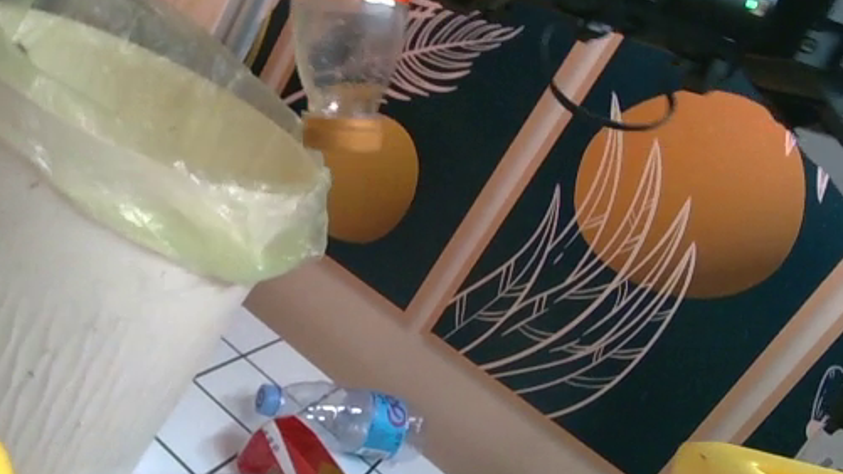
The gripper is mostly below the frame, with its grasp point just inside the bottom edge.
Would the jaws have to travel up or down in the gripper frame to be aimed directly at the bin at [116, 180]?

It's down.

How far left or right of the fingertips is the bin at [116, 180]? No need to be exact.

For the bin: 12 cm left.

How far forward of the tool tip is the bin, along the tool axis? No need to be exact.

Still 25 cm.

